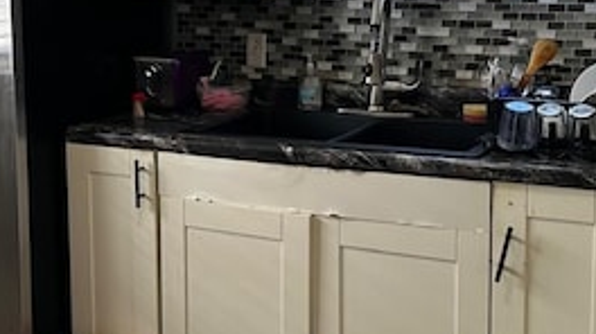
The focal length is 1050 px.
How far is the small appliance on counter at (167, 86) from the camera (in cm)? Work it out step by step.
Edges: (133, 71), (208, 71)
True size ~ 22.2 cm
Size in pixels = 208 - 133 = 75 px
Depth = focal length * true size / size in pixels = 1050 * 22.2 / 75 = 310.8 cm
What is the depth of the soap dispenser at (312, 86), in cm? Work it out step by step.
Edges: (310, 55), (310, 111)
True size ~ 16.7 cm
Size in pixels = 111 - 55 = 56 px
Depth = focal length * true size / size in pixels = 1050 * 16.7 / 56 = 313.1 cm
